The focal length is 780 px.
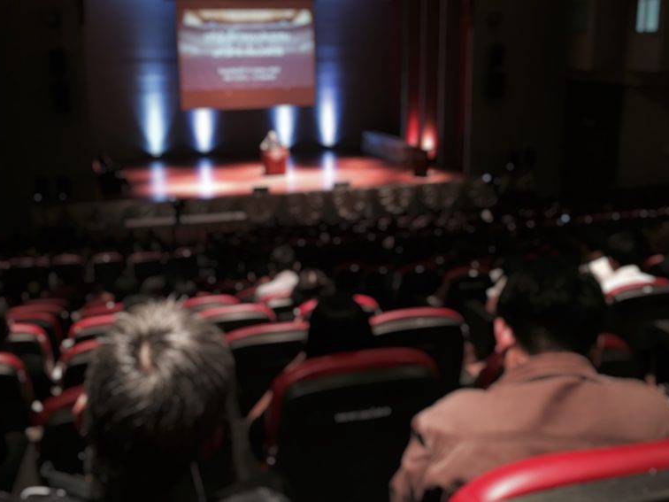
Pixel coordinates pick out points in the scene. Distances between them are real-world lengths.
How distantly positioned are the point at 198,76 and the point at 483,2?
6.89 m

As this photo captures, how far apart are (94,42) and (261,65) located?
410 centimetres

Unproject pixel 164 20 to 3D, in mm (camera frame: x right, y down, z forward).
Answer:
(-4222, -5704, 19315)

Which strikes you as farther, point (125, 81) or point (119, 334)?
point (125, 81)

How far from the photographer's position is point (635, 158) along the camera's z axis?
15.6 meters

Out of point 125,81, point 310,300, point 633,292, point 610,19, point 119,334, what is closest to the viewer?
point 119,334

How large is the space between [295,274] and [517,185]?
1085 centimetres

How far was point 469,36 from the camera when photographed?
16.3 metres

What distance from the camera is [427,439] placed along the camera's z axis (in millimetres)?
1535

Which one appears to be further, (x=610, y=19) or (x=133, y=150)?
(x=133, y=150)

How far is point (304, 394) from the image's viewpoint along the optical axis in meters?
2.28

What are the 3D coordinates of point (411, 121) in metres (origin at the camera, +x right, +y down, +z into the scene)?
(1.91, -3.19, 19.13)

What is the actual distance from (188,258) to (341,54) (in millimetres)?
12813

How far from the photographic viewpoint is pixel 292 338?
10.6 feet

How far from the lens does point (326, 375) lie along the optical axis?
232cm

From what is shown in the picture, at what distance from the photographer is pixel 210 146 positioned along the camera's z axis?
20.6 m

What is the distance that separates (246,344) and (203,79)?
16.3 m

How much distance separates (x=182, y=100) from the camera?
61.0ft

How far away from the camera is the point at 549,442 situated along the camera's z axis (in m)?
1.41

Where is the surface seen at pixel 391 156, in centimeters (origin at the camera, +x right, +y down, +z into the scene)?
(142, -235, 1926)

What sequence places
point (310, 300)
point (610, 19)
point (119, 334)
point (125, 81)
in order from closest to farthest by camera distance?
point (119, 334)
point (310, 300)
point (610, 19)
point (125, 81)

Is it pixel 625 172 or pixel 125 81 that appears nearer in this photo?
pixel 625 172

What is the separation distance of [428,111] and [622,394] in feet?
56.1
